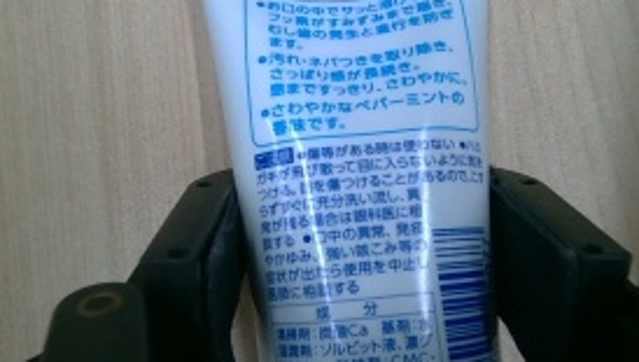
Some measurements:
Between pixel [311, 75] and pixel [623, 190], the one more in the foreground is pixel [311, 75].
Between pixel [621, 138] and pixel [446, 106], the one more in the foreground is pixel [446, 106].
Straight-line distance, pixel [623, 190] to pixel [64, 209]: 12.1 cm.
